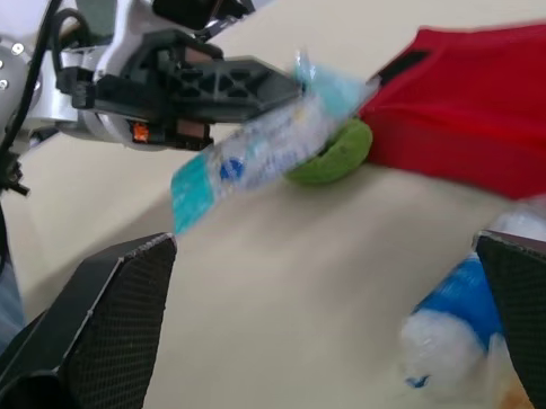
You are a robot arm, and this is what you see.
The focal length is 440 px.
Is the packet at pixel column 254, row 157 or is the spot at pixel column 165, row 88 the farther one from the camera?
I'd go with the spot at pixel column 165, row 88.

